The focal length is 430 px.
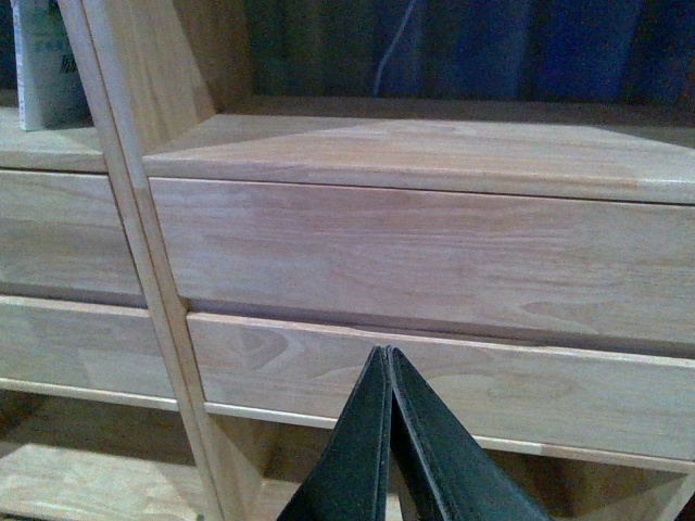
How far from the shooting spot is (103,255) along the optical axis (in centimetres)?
44.6

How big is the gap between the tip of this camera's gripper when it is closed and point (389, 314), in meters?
0.326

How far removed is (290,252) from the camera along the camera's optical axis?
401mm

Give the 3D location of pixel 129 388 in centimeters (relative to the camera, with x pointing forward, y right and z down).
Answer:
(56.8, -28.8, 16.2)

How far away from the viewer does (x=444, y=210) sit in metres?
0.354

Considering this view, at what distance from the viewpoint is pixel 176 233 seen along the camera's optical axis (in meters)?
0.411

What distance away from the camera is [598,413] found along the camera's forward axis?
1.494ft

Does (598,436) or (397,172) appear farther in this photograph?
(598,436)

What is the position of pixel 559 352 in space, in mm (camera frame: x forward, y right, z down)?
(423, 209, 85)

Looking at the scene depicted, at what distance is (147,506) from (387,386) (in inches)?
40.76

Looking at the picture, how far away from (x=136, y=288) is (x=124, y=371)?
152mm

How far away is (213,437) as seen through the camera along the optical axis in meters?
0.606

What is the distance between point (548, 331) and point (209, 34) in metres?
0.487

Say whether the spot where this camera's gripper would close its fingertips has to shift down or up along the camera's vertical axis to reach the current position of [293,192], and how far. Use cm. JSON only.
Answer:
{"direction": "up", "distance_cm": 8.5}

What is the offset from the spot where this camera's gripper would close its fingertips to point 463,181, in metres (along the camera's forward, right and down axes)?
(0.240, 0.083, -0.089)

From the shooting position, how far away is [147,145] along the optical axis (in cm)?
38.0

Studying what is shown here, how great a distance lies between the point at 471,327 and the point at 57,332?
49.1cm

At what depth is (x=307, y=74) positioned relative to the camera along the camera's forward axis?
2.269ft

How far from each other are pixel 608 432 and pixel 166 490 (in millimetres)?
871

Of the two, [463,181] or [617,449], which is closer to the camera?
[463,181]

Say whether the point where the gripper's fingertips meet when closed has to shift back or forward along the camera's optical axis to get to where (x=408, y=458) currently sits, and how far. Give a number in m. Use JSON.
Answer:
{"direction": "back", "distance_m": 0.024}

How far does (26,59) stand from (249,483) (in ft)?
2.349

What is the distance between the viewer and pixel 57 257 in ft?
1.507

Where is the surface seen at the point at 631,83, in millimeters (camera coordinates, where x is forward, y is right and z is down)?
(638, 423, -273)

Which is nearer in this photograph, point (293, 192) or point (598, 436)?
point (293, 192)
